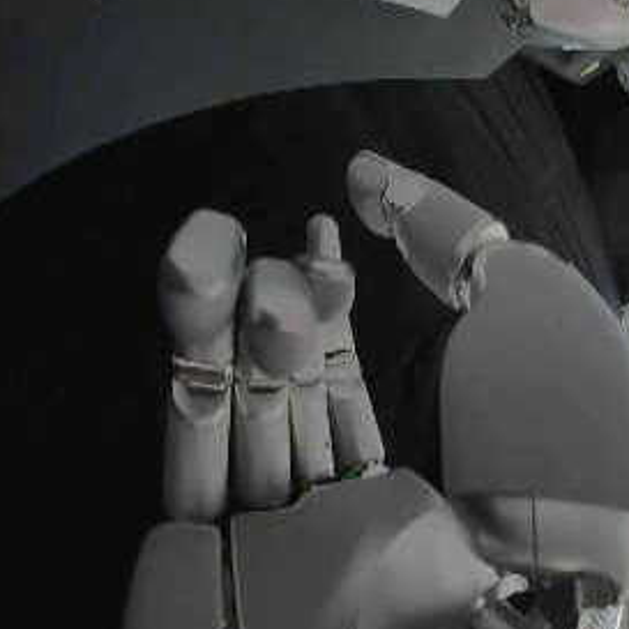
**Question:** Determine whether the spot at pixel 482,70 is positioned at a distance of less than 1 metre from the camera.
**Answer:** Yes.

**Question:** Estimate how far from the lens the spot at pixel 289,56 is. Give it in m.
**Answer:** 0.277 metres.

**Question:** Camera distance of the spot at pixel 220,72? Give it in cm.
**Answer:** Depth: 24.8 centimetres.

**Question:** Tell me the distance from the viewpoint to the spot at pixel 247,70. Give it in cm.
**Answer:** Depth: 26.5 centimetres.

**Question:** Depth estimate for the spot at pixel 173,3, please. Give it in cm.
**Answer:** That's 16.1 centimetres.

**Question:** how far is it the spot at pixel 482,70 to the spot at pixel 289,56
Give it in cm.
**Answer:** roughly 56.5 centimetres

